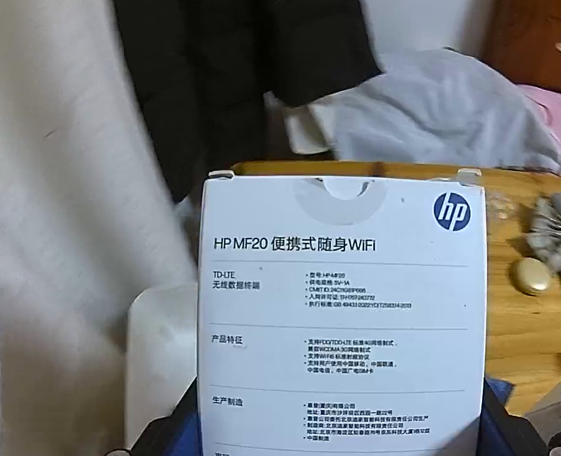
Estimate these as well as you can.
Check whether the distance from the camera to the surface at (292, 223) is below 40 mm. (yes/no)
No.
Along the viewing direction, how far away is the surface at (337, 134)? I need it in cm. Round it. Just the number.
69
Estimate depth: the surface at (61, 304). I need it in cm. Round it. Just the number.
31
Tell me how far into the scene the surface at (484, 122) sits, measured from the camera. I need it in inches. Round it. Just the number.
30
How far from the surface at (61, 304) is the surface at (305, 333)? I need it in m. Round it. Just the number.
0.30
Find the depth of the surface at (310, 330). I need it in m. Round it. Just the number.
0.09
